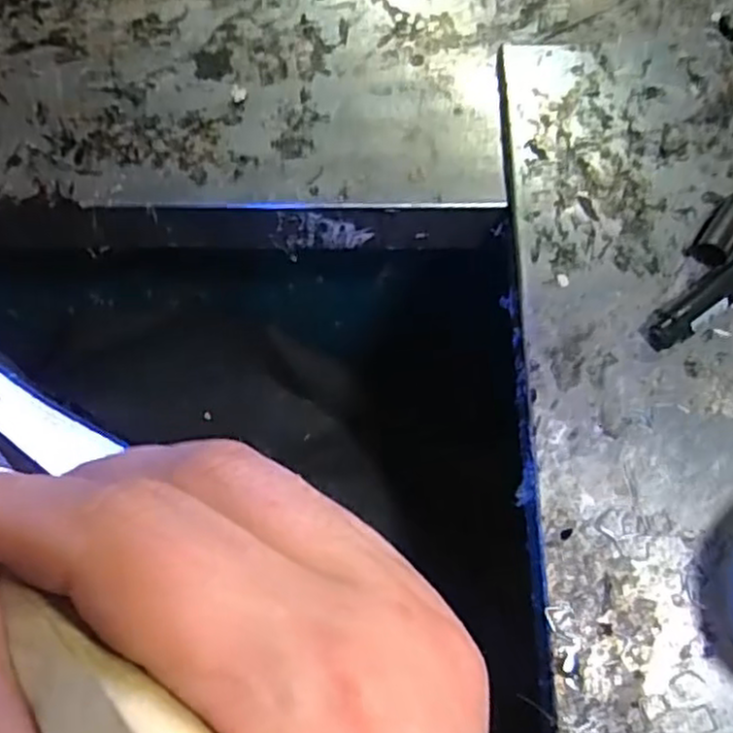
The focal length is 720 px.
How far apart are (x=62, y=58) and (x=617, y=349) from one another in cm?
33.3

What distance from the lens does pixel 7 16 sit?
419 mm

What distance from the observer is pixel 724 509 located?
0.32 metres

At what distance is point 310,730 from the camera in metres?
0.08

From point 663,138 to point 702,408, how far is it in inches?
5.81

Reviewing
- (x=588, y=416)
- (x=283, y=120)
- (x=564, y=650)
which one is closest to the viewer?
(x=564, y=650)

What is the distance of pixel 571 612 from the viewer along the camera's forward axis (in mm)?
301

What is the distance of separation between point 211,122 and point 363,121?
0.264 feet

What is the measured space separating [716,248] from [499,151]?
0.12 m

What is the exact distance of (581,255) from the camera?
1.194 feet

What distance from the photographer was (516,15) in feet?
1.39

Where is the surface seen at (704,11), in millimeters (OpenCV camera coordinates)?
(191, -199, 431)

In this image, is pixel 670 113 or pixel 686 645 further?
pixel 670 113

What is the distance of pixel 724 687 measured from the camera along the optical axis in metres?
0.29

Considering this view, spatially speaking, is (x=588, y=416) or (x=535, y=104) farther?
(x=535, y=104)

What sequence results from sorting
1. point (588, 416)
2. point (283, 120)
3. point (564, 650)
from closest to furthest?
1. point (564, 650)
2. point (588, 416)
3. point (283, 120)

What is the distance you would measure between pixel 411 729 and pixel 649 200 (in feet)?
1.12

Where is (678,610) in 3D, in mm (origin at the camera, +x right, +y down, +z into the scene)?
(134, 105, 302)

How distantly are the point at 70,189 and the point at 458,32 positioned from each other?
8.99 inches

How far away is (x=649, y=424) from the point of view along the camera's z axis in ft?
1.09

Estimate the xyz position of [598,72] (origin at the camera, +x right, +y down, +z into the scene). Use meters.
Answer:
(0.123, -0.154, 0.400)

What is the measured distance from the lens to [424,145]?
392 millimetres

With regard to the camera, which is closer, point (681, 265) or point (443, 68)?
point (681, 265)
